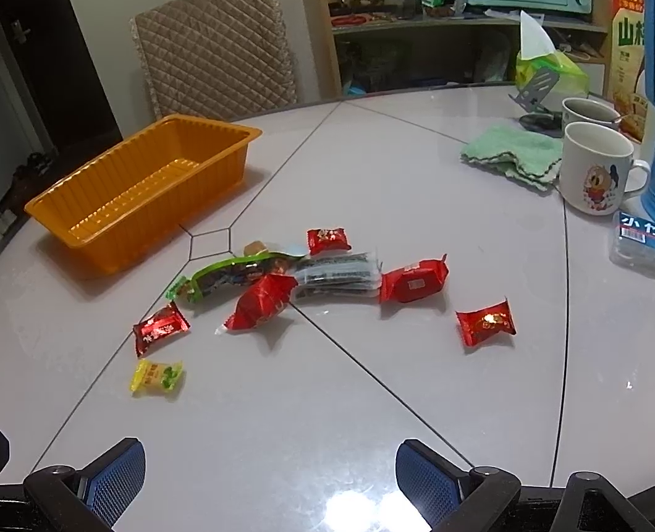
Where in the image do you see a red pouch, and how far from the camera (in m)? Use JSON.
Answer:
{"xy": [261, 303], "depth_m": 0.361}

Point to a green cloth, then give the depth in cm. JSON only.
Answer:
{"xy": [509, 152], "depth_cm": 52.8}

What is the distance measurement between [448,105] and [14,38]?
124.91 inches

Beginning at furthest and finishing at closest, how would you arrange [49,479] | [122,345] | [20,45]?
[20,45] > [122,345] > [49,479]

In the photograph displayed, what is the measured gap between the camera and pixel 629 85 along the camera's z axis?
0.570 meters

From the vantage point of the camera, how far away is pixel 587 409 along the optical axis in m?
0.301

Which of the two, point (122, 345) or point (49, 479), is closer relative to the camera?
point (49, 479)

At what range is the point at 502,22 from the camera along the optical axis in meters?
1.111

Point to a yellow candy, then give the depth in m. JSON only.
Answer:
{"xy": [156, 376], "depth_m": 0.353}

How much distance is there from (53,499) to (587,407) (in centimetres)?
35.0

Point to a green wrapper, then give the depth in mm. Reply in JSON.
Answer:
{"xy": [232, 274], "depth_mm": 421}

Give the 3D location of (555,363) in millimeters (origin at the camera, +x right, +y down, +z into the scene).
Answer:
(187, 72, 337)

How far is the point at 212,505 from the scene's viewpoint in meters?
0.278

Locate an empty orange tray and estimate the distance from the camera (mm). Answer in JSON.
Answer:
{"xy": [124, 170], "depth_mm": 630}

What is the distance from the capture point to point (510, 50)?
1.236 meters

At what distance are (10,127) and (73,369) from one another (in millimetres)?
3078

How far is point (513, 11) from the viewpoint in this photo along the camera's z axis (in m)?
1.151

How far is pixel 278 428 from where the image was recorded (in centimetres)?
32.2

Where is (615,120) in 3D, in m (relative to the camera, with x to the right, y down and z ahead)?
(0.388, -0.206, 0.513)

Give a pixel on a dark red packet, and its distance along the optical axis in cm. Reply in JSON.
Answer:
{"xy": [159, 328], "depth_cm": 39.6}

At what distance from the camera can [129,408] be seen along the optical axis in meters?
0.348

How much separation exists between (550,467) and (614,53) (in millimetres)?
628

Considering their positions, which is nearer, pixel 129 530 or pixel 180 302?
pixel 129 530
